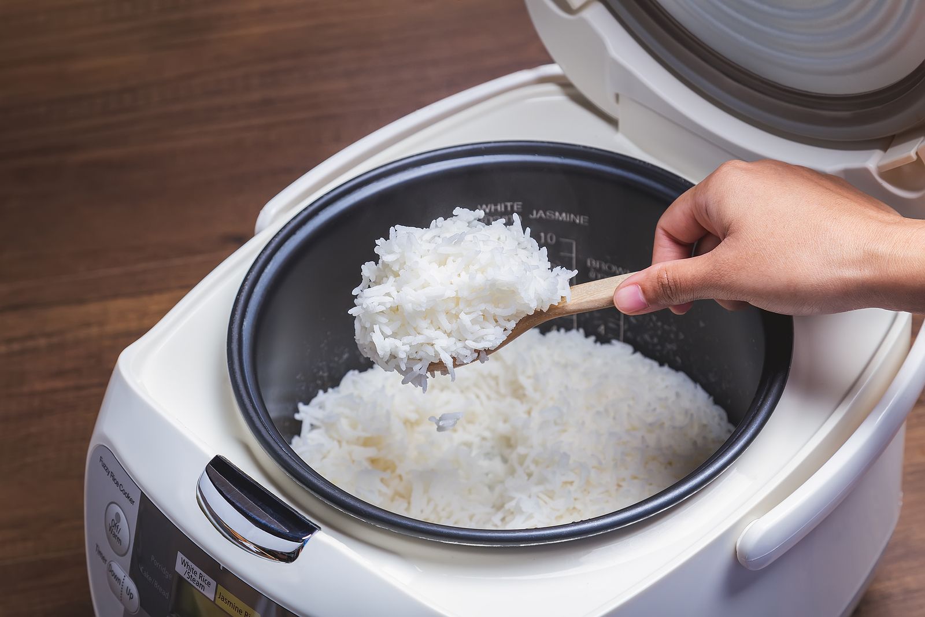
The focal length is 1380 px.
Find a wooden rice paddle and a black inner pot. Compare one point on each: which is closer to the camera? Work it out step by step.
Wooden rice paddle: at (562, 309), depth ≈ 52.8 cm
Black inner pot: at (561, 220), depth ≈ 60.3 cm
Comparison: 52.8 < 60.3
Closer to the camera: wooden rice paddle
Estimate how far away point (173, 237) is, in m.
0.790
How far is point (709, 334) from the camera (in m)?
0.595
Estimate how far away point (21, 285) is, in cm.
77.5
